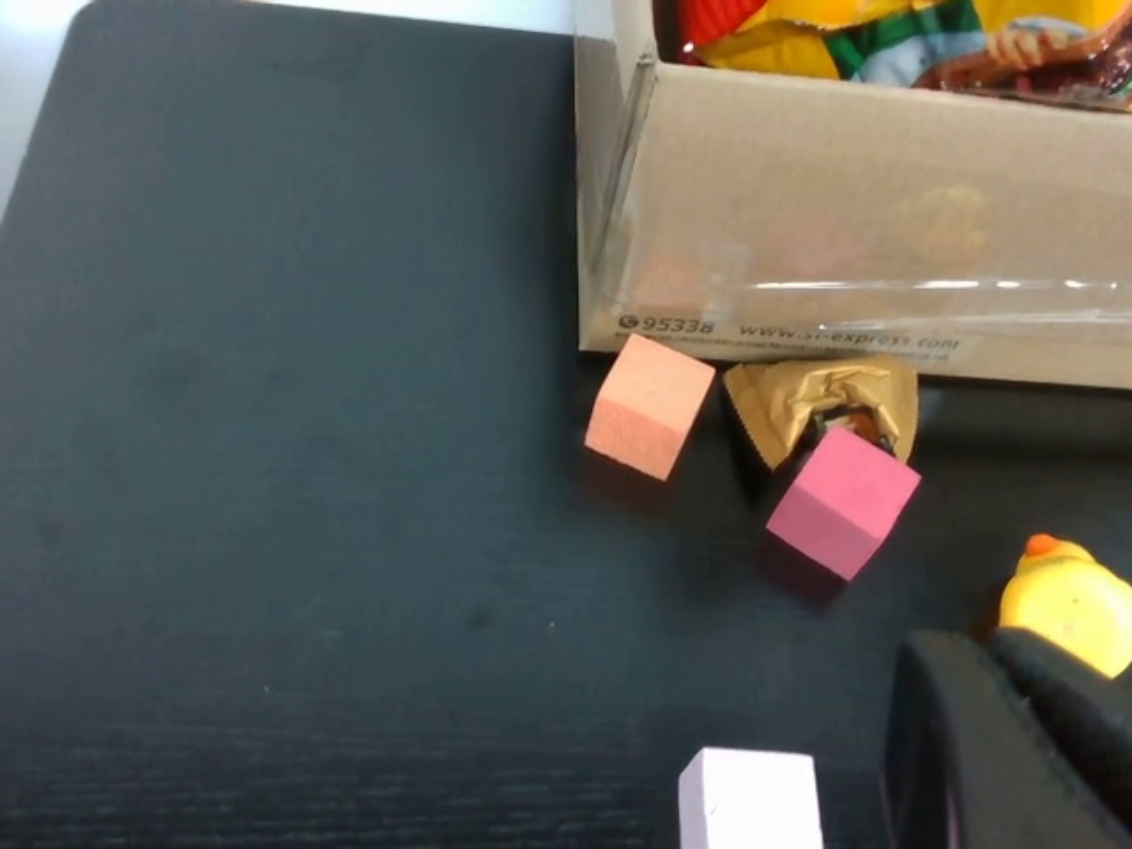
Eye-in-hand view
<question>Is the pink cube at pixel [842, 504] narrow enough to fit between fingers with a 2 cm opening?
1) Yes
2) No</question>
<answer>2</answer>
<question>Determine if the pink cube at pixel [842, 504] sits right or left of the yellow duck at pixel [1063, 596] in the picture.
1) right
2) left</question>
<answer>2</answer>
